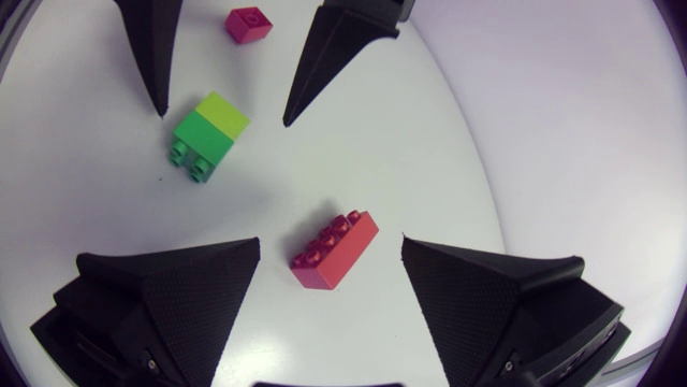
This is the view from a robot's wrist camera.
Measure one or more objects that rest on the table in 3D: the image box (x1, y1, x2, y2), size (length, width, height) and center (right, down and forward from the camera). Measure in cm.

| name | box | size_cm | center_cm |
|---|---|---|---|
| green toy brick | [169, 111, 234, 183] | [3.2, 2.5, 3.1] | [-8.5, -2.2, 12.0] |
| red toy brick | [291, 211, 379, 289] | [6.2, 2.8, 3.1] | [-1.0, 3.8, 16.9] |

